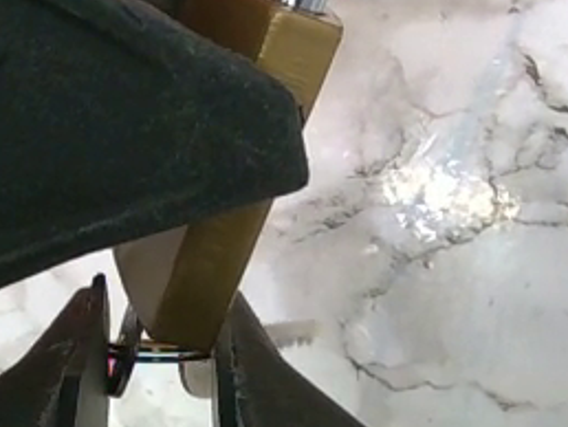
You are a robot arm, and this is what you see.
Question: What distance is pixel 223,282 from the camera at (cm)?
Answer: 12.1cm

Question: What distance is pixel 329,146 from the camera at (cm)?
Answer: 27.7cm

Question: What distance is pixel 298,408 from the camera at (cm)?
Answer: 9.5cm

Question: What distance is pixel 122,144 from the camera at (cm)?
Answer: 9.2cm

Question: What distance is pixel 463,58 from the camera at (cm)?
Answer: 25.8cm

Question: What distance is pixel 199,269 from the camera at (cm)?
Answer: 11.8cm

